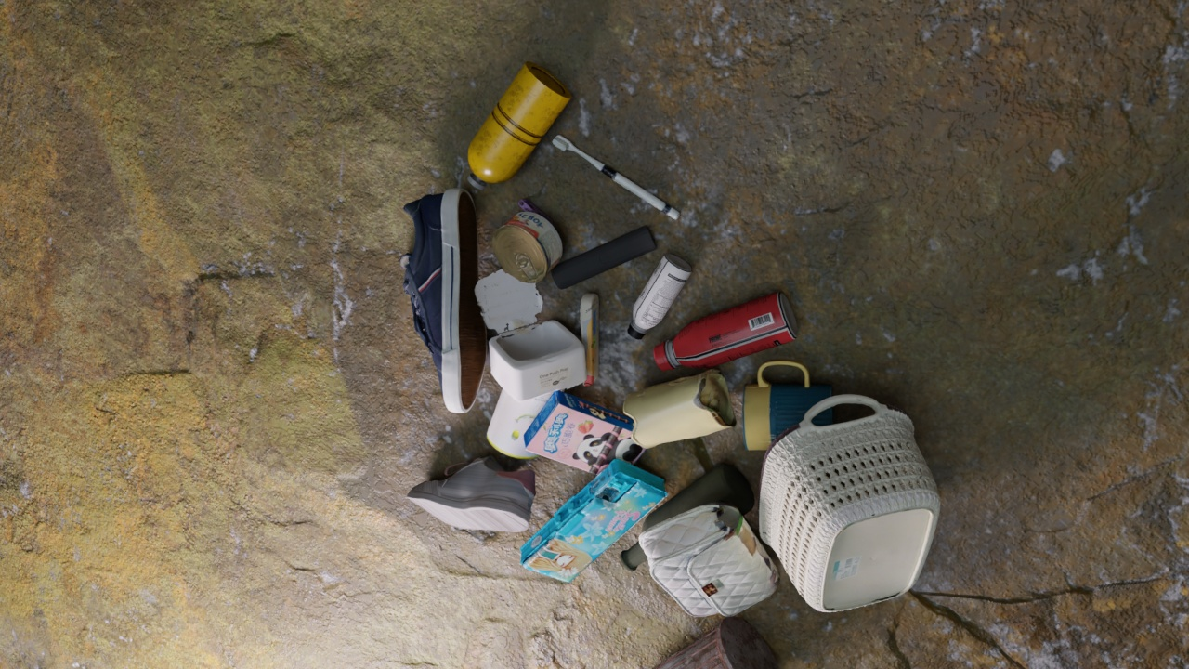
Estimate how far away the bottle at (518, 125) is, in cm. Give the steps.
Edge pixels: (552, 74), (473, 186)
Actual size across the line of sight ≈ 17.0 cm
Size in pixels = √((552 − 473)² + (186 − 74)²) = 137 px
Focal length ≈ 850 px
Distance from the camera = focal length × actual size / size in pixels = 850 × 17.0 / 137 = 105.5 cm
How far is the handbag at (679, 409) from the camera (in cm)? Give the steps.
Edge pixels: (624, 413), (727, 384)
Actual size across the line of sight ≈ 13.5 cm
Size in pixels = √((727 − 624)² + (413 − 384)²) = 107 px
Distance from the camera = focal length × actual size / size in pixels = 850 × 13.5 / 107 = 107.2 cm
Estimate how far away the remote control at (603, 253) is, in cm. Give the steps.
Edge pixels: (553, 280), (653, 235)
Actual size across the line of sight ≈ 14.2 cm
Size in pixels = √((653 − 553)² + (280 − 235)²) = 110 px
Distance from the camera = focal length × actual size / size in pixels = 850 × 14.2 / 110 = 109.7 cm
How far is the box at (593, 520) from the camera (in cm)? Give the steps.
Edge pixels: (534, 571), (647, 471)
Actual size across the line of sight ≈ 21.1 cm
Size in pixels = √((647 − 534)² + (571 − 471)²) = 151 px
Distance from the camera = focal length × actual size / size in pixels = 850 × 21.1 / 151 = 118.8 cm
